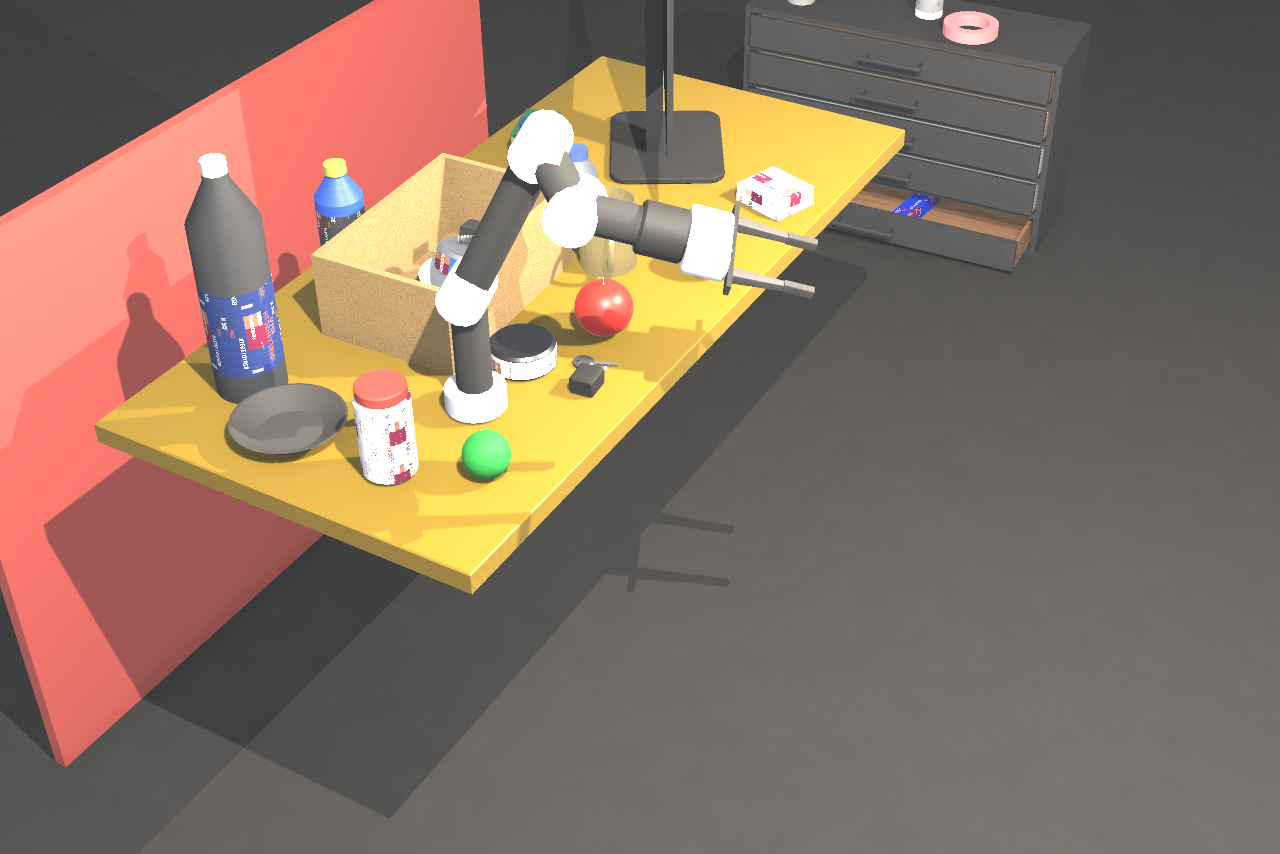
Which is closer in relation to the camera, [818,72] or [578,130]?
[578,130]

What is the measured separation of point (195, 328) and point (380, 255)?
0.447 metres

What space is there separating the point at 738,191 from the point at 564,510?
2.731 ft

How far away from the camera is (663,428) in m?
3.256

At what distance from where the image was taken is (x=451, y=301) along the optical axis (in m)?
1.940

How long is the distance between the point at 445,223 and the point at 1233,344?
6.038 ft

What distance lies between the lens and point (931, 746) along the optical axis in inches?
102.64

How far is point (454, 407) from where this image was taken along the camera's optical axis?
6.657 feet

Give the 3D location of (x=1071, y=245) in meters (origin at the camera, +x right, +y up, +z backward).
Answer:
(0.957, 0.402, -3.778)

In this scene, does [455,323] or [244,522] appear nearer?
[455,323]

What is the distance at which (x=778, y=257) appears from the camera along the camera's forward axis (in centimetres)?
233.6

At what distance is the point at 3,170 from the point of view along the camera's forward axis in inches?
161.38

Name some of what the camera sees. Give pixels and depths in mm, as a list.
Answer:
- box (775, 193): 2417 mm
- charger (587, 379): 2068 mm

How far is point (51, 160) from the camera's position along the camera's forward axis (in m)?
4.137

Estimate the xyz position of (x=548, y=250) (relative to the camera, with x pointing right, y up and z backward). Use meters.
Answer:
(-0.121, 0.234, -2.256)

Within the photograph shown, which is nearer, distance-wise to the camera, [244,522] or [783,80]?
[244,522]

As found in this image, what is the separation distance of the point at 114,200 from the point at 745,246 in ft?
2.837

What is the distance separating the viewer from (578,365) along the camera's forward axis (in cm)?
212.9
